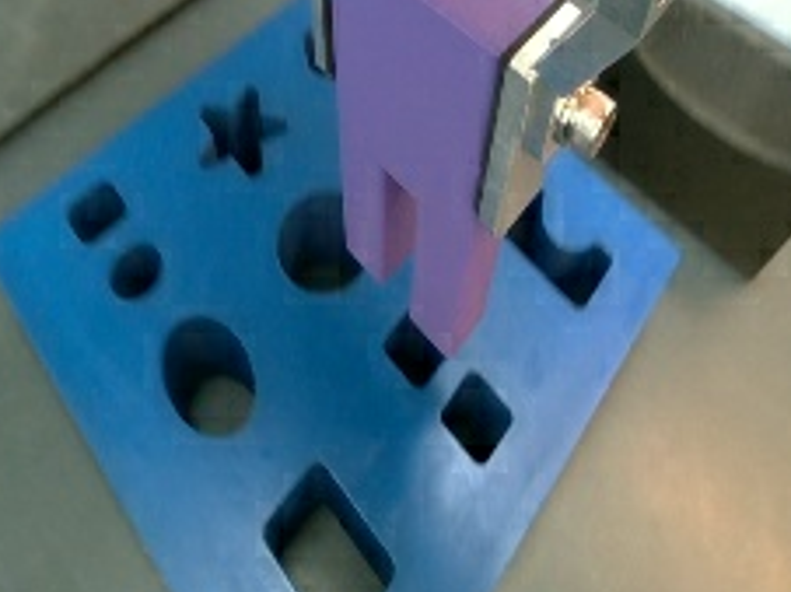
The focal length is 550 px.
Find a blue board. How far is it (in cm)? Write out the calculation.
Position in the image: (201, 243)
Edge pixels: (36, 201), (544, 498)
Apparent size = √((544 - 36)² + (498 - 201)²) = 588 px
Real size ≈ 23.7 cm
Depth = focal length × real size / apparent size = 550 × 23.7 / 588 = 22.2 cm
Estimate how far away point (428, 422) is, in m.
0.214
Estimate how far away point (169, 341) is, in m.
0.224
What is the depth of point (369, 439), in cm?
21.0
